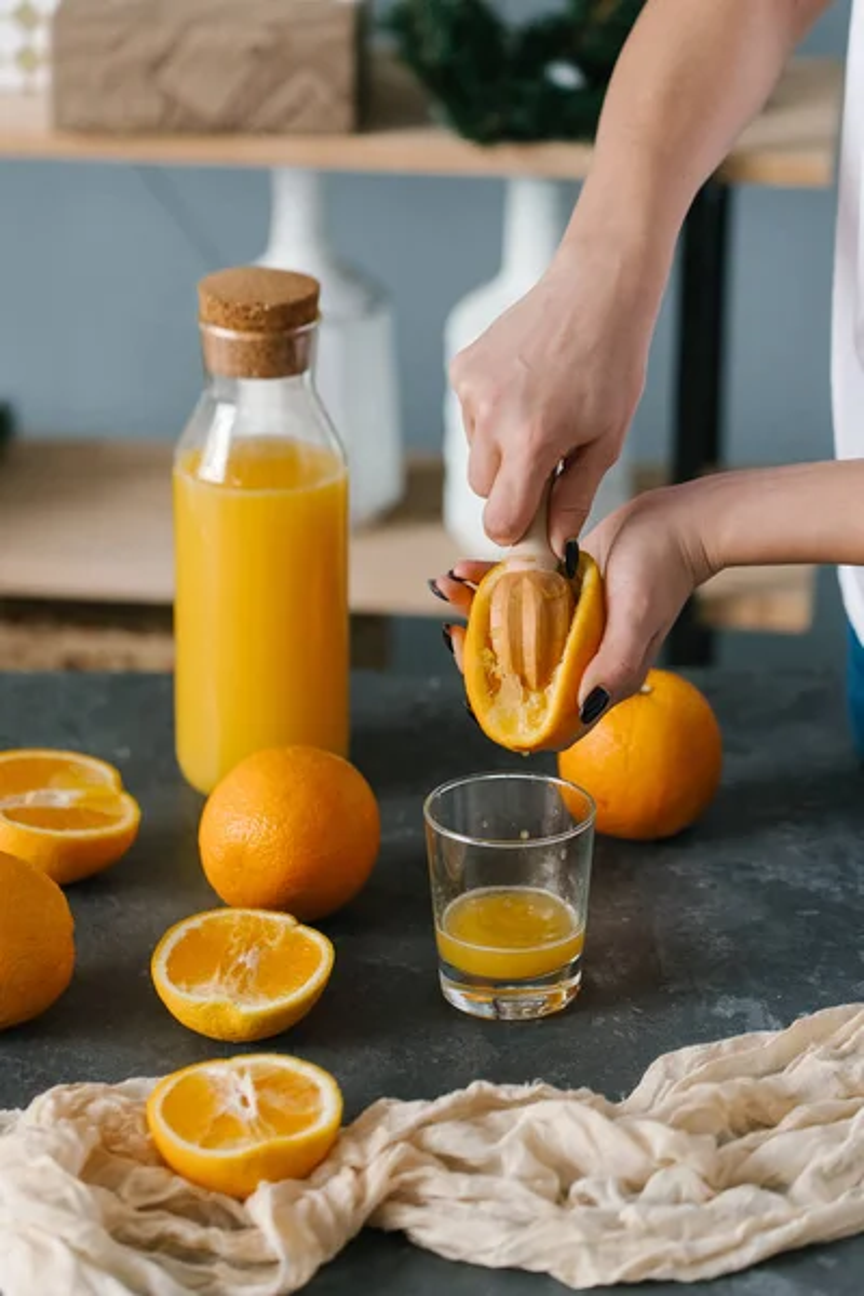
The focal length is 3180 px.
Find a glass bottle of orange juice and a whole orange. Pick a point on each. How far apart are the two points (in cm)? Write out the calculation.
Glass bottle of orange juice: pixel (258, 536), depth ≈ 152.7 cm
Whole orange: pixel (290, 832), depth ≈ 139.5 cm
Offset in the image plane ≈ 13.6 cm
Depth offset = 152.7 − 139.5 = 13.2 cm
Distance = √(offset in the image plane² + depth offset²) = √(13.6² + 13.2²) = 19.0 cm
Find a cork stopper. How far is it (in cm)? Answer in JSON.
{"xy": [258, 322], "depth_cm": 145.9}
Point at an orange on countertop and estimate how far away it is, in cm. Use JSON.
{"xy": [245, 1122], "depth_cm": 123.5}
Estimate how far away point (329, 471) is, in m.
1.55
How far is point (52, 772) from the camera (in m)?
1.50
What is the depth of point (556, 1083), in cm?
129.4
